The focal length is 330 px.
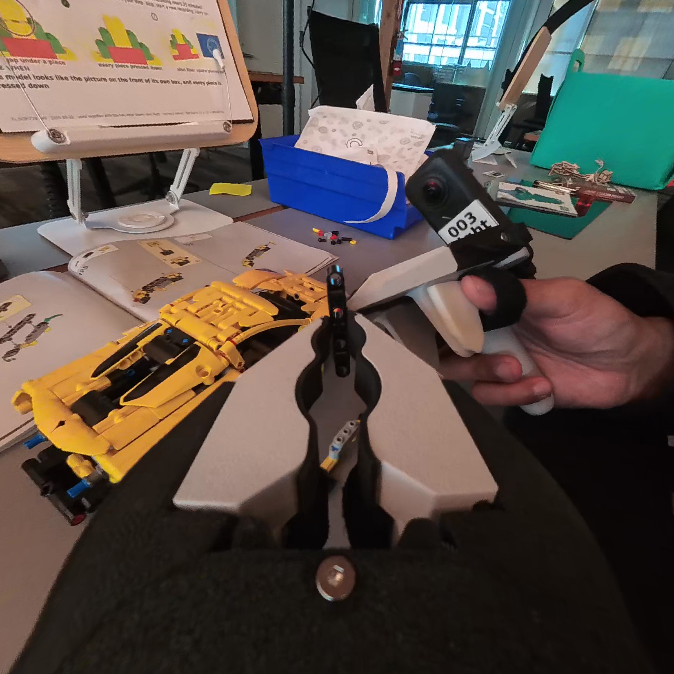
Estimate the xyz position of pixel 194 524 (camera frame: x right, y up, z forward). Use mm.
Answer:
(-26, -34, 60)

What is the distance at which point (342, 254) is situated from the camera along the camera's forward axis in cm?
48.5

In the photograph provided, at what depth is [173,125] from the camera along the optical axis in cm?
39.2

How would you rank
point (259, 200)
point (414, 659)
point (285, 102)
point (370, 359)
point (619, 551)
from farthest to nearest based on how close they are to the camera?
point (285, 102), point (259, 200), point (619, 551), point (370, 359), point (414, 659)

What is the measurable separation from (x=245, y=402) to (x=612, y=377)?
9.93 inches

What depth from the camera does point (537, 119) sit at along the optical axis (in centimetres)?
347.2

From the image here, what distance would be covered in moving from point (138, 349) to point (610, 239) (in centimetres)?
81.0

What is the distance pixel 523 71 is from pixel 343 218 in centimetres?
117.9

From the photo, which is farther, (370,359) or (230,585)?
(370,359)

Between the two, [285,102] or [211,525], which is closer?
[211,525]

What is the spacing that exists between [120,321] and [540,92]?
4.627m

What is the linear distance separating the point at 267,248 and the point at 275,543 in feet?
1.525

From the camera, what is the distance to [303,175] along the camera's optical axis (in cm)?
56.8

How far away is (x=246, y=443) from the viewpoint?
75 mm

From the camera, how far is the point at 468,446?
0.074 meters

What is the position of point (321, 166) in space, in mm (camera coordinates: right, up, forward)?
(-26, 273, 540)

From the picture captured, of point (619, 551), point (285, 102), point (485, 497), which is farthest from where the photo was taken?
point (285, 102)

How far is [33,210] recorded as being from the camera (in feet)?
7.203

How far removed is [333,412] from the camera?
0.845 ft

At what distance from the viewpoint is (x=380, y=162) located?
58.4 centimetres

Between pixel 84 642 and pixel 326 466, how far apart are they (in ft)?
0.572

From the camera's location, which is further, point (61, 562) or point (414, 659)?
point (61, 562)

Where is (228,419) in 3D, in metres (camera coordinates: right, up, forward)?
(-0.027, -0.021, 0.082)
